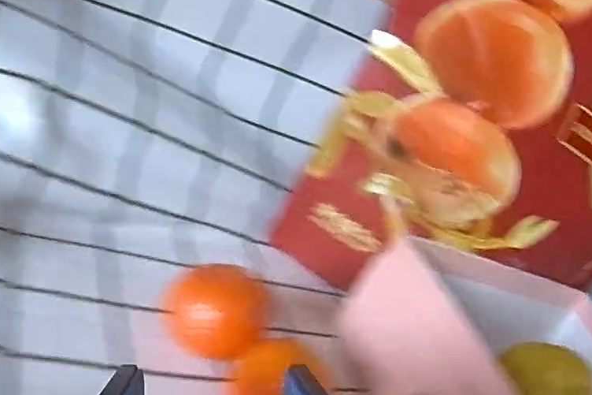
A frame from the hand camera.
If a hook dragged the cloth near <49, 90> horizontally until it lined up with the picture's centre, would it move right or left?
right
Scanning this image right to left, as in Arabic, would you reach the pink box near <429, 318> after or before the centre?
before
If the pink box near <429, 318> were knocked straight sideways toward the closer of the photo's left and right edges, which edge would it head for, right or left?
right
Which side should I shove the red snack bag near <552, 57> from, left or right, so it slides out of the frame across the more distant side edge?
right
